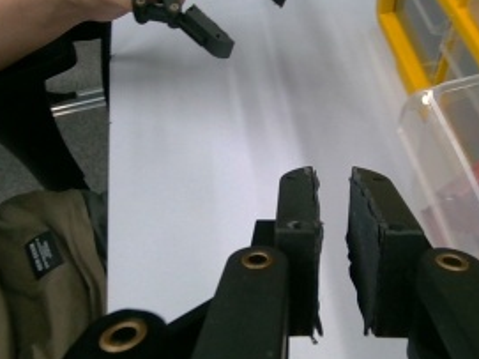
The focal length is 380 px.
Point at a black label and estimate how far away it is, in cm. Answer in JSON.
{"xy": [45, 257], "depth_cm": 39.3}
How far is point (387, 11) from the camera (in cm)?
41.4
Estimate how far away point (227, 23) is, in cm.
46.7
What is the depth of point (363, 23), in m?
0.447
